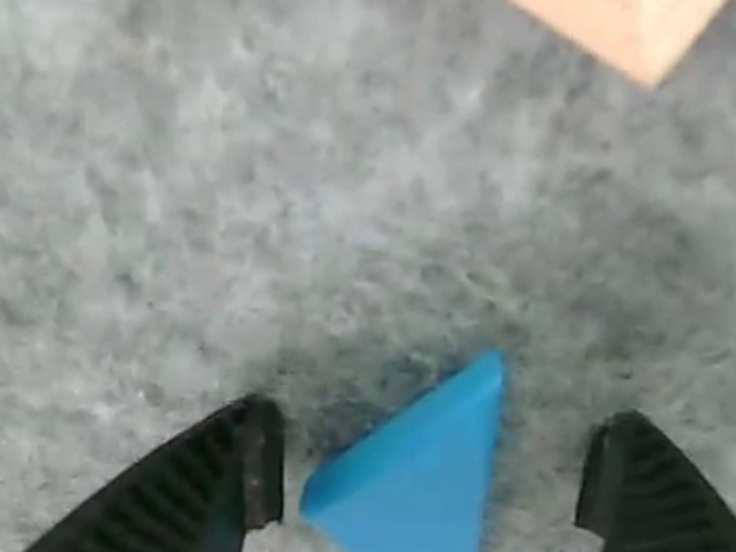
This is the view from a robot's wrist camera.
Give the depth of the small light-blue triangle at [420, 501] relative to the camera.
The camera is 0.126 m from the small light-blue triangle at [420, 501].

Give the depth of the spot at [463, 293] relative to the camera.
The camera is 0.115 m from the spot at [463, 293].

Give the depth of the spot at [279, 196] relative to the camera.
The camera is 0.109 m from the spot at [279, 196].

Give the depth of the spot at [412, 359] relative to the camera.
The camera is 0.120 m from the spot at [412, 359].

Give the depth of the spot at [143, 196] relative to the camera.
The camera is 0.108 m from the spot at [143, 196].

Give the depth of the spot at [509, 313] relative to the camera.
The camera is 0.117 m from the spot at [509, 313].

